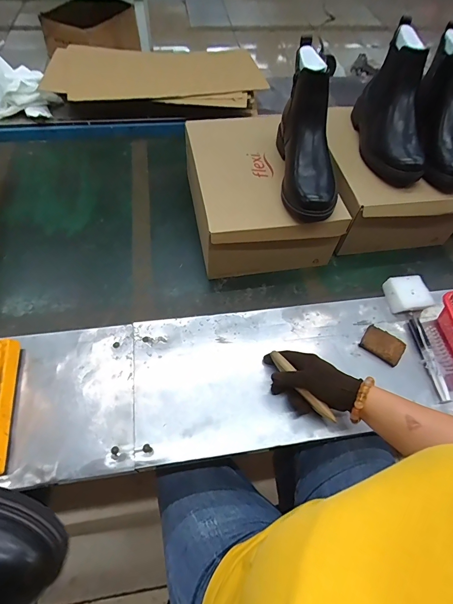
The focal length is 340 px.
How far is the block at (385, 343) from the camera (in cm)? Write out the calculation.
Endpoints: (364, 333), (401, 357)
Actual span ~ 7.6 cm
Span in pixels = sqrt((401 - 364)**2 + (357 - 333)**2) = 44 px
Distance from the camera = focal length * actual span / span in pixels = 340 * 7.6 / 44 = 58.7 cm
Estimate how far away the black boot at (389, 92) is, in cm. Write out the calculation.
Endpoints: (403, 16), (397, 188)
Actual span ~ 32.2 cm
Span in pixels = sqrt((403 - 397)**2 + (188 - 16)**2) = 172 px
Distance from the camera = focal length * actual span / span in pixels = 340 * 32.2 / 172 = 63.7 cm
